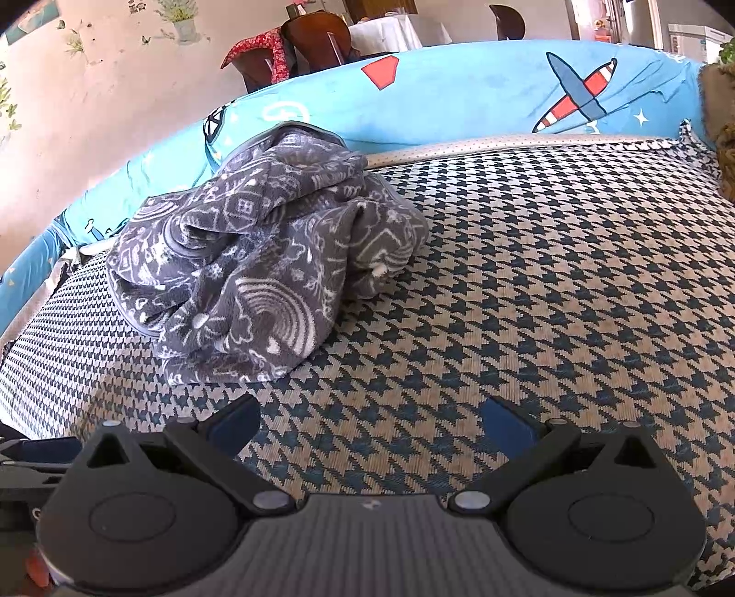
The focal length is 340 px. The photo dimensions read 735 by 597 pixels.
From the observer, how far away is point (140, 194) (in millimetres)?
610

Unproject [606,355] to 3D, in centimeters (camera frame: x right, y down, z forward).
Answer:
(14.7, 2.3, 17.5)

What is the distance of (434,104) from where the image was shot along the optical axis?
42.7 centimetres

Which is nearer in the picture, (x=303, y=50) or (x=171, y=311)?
(x=171, y=311)

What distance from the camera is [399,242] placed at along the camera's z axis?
0.21 metres

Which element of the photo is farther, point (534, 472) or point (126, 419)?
point (126, 419)

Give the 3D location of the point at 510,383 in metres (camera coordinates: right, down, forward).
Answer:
(0.082, 0.038, 0.188)

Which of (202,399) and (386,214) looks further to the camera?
(202,399)

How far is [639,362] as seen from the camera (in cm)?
16.2

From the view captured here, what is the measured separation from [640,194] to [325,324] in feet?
1.16

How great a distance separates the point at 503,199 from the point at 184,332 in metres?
0.33

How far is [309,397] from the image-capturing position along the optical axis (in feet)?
0.74

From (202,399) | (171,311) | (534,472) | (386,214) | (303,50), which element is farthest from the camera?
(303,50)

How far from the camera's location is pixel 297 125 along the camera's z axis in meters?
0.33

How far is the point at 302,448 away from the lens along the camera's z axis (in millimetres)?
198

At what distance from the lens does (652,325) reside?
0.17 metres

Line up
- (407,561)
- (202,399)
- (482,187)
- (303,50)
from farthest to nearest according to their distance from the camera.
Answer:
1. (303,50)
2. (482,187)
3. (202,399)
4. (407,561)

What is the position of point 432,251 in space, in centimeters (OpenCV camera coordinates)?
(5.6, -6.0, 30.0)

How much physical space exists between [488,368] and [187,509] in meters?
0.19

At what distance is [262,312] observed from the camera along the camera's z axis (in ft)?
0.77

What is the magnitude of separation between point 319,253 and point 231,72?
2065mm

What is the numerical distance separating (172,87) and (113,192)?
1150 millimetres

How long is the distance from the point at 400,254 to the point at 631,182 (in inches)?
12.28
